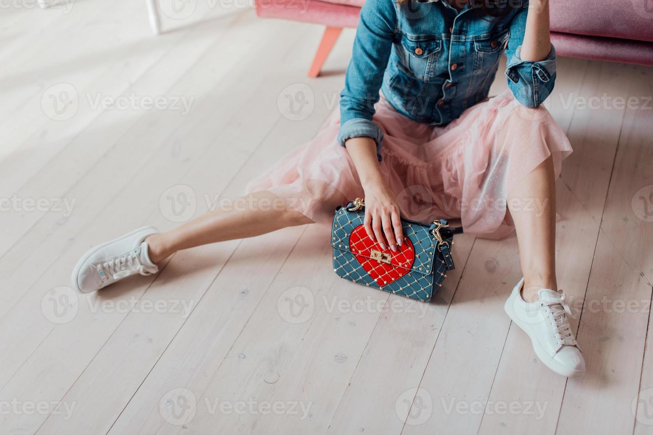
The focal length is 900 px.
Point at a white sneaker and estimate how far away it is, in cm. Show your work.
Location: (547, 329)
Edges: (517, 283), (579, 376)
Size in pixels = √((579 - 517)² + (376 - 283)²) = 112 px
Actual size ≈ 21.3 cm
Distance = focal length · actual size / size in pixels = 900 · 21.3 / 112 = 171.2 cm
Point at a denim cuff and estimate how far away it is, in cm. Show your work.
Location: (536, 66)
Edges: (505, 69), (556, 63)
Size in pixels = √((556 - 505)² + (69 - 63)²) = 51 px
Actual size ≈ 9.9 cm
Distance = focal length · actual size / size in pixels = 900 · 9.9 / 51 = 174.7 cm
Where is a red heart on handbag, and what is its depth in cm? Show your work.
Location: (380, 258)
Edges: (349, 241), (408, 271)
Size in pixels = √((408 - 349)² + (271 - 241)²) = 66 px
Actual size ≈ 13.3 cm
Distance = focal length · actual size / size in pixels = 900 · 13.3 / 66 = 181.4 cm
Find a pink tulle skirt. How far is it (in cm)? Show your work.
Location: (428, 164)
Edges: (245, 187), (569, 148)
Size in pixels = √((569 - 245)² + (187 - 148)²) = 326 px
Actual size ≈ 68.4 cm
Distance = focal length · actual size / size in pixels = 900 · 68.4 / 326 = 188.8 cm
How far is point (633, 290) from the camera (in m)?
1.85
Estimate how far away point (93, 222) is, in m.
2.06
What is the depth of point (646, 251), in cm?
191.3
